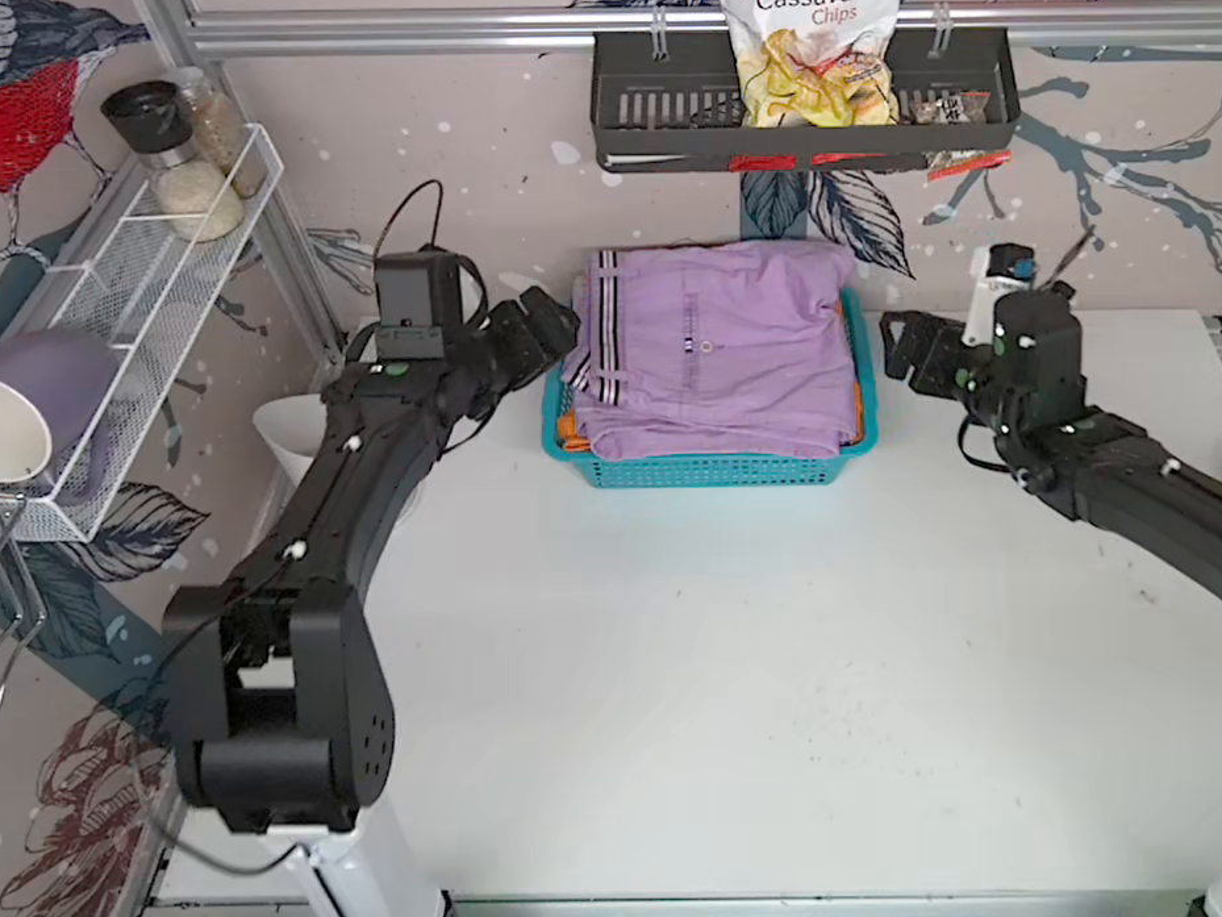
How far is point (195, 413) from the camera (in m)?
0.999
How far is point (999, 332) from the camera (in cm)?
73.5
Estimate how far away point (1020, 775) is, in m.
0.892
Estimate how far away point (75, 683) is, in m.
0.821
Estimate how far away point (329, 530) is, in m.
0.536
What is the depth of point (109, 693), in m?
0.868
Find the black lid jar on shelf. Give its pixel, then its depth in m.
(158, 116), 0.792 m
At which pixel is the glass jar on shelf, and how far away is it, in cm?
(215, 119), 86.5 cm
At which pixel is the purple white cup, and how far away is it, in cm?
(17, 411), 61.7 cm
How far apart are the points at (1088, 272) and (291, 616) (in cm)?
106.2
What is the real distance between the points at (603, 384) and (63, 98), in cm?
52.8
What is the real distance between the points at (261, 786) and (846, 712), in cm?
55.4
